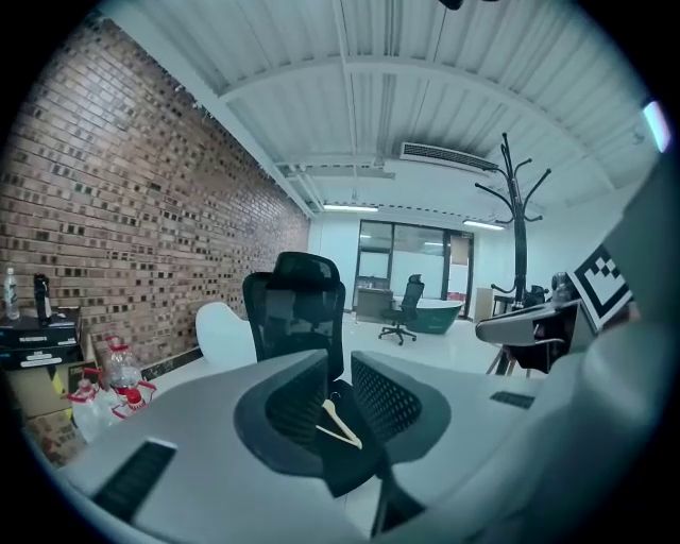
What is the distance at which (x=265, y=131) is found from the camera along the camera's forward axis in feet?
7.25

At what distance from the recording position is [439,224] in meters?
5.27

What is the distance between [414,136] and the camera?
2.14 m

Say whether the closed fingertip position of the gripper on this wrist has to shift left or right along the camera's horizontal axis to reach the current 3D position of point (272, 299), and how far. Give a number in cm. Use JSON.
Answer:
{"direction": "left", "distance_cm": 36.0}

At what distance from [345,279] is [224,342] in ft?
14.34

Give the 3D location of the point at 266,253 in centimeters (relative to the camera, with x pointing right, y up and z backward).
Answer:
(-156.7, 30.2, -313.0)

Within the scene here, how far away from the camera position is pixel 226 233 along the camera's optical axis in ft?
6.64

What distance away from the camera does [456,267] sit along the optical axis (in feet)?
17.34

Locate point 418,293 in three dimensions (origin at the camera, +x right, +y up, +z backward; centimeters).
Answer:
(160.1, -54.6, -320.2)

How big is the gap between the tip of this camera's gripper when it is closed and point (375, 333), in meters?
3.92

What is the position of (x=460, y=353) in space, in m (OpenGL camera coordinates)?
(2.345, -1.697, -2.555)

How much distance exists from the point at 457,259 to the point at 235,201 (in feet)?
22.22

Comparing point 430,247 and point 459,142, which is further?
point 430,247

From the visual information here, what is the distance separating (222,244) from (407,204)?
16.556 feet

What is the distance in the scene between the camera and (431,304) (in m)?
3.93

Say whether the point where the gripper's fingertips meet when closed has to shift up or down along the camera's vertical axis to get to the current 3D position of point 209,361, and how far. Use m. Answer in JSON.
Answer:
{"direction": "down", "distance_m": 1.056}

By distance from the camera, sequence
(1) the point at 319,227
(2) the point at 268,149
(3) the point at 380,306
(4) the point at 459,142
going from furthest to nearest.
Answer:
1. (1) the point at 319,227
2. (3) the point at 380,306
3. (2) the point at 268,149
4. (4) the point at 459,142

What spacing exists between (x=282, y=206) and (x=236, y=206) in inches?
59.77

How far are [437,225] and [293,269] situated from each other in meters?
6.03

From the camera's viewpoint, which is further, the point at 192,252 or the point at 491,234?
the point at 491,234

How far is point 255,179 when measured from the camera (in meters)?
2.45

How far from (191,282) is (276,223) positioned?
2.26 m

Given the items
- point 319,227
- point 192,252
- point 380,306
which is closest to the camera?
point 192,252

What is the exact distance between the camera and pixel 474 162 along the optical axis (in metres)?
1.92

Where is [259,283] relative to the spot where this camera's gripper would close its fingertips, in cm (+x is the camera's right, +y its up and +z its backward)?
(-41.6, -2.2, -63.4)

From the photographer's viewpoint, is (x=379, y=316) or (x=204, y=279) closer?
(x=204, y=279)

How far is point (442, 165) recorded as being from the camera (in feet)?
7.40
